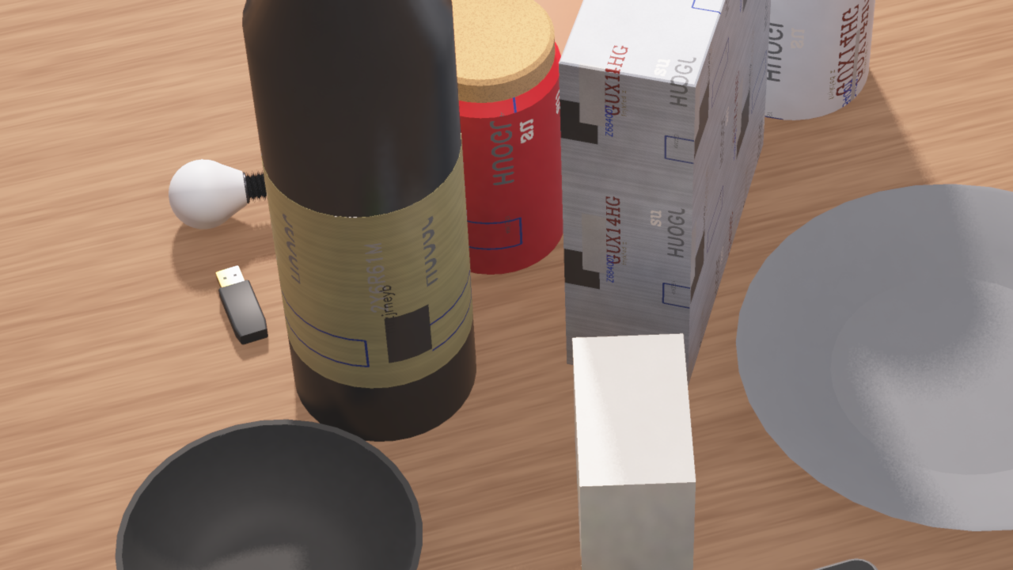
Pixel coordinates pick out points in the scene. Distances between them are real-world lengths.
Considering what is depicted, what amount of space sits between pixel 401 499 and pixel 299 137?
183mm

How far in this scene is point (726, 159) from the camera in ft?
4.126

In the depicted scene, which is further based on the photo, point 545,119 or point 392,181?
point 545,119

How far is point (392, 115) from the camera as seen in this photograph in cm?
110.3

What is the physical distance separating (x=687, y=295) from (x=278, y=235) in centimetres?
19.0

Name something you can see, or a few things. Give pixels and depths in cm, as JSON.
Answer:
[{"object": "box", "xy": [657, 160], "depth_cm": 116.3}, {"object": "jar", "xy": [509, 132], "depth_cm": 124.6}]

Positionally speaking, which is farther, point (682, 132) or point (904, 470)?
point (904, 470)

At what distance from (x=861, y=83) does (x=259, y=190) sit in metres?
0.317

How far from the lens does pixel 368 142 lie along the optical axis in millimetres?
1110

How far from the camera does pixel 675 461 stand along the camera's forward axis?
115.0cm

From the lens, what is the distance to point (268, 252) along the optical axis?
134.1cm

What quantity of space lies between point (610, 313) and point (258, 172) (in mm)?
231

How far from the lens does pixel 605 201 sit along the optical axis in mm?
1192

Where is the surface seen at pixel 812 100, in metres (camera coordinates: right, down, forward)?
(0.157, -0.094, 1.373)

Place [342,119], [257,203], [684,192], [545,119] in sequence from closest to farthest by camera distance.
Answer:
[342,119]
[684,192]
[545,119]
[257,203]

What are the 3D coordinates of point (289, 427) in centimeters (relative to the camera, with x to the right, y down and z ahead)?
(-9.9, 6.5, 122.2)

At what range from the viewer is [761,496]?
123.0cm

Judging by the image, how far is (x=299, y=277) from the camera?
1190mm
